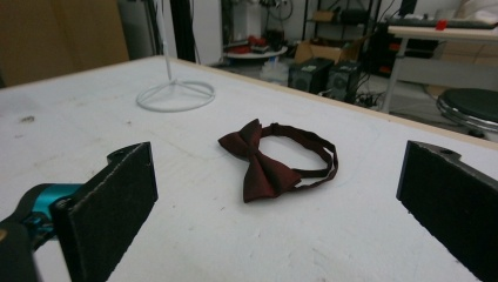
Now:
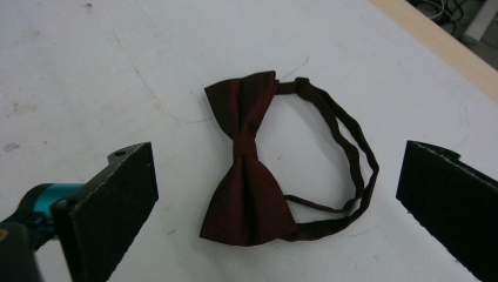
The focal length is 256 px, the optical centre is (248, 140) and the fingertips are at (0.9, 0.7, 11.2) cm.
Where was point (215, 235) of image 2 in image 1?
[255, 194]
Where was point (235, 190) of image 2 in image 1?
[257, 169]
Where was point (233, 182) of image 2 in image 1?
[255, 167]
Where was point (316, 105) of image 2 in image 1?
[288, 135]
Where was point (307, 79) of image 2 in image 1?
[276, 123]
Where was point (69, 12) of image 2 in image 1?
[117, 127]
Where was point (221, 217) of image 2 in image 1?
[254, 184]
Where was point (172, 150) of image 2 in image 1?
[207, 172]
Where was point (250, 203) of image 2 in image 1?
[269, 173]
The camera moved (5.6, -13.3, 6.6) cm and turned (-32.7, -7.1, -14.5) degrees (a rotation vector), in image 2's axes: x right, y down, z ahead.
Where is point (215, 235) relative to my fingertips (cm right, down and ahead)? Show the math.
Same point in image 1: (255, 194)
Lens distortion: small
Without the rotation = (255, 194) rotated by (32.7, 7.1, 14.5) degrees = (294, 49)
Parallax in y = 49 − 235 = -186 px
Pixels from centre = 49 − 140 = -91 px
Depth = (focal length × move down − pixels from centre × move ahead) ÷ parallax = (256 × (-13.3) − (-91) × 6.6) ÷ (-186) = (-3404.8 − (-600.6)) ÷ (-186) = -2804.2 ÷ (-186) = 15.1 cm
Right of the camera = (x − centre x) × depth ÷ focal length = (215 − 248) × 15.1 ÷ 256 = -1.9 cm
Down from the camera = (y − centre y) × depth ÷ focal length = (235 − 140) × 15.1 ÷ 256 = 5.6 cm
Offset = (right, down, depth) − fingertips = (-1.9, 5.6, 15.1) − (0.9, 0.7, 11.2) = (-2.8, 4.9, 3.9) cm
Between the fingers? no
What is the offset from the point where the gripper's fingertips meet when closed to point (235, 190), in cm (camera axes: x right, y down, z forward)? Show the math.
Same point in image 1: (257, 169)
Lens distortion: small
Without the rotation = (257, 169) rotated by (32.7, 7.1, 14.5) degrees = (304, 21)
Parallax in y = 21 − 190 = -169 px
Pixels from centre = 21 − 140 = -119 px
Depth = (focal length × move down − pixels from centre × move ahead) ÷ parallax = (256 × (-13.3) − (-119) × 6.6) ÷ (-169) = (-3404.8 − (-785.4)) ÷ (-169) = -2619.4 ÷ (-169) = 15.5 cm
Right of the camera = (x − centre x) × depth ÷ focal length = (235 − 248) × 15.5 ÷ 256 = -0.8 cm
Down from the camera = (y − centre y) × depth ÷ focal length = (190 − 140) × 15.5 ÷ 256 = 3.0 cm
Offset = (right, down, depth) − fingertips = (-0.8, 3.0, 15.5) − (0.9, 0.7, 11.2) = (-1.7, 2.3, 4.3) cm
Between the fingers? no
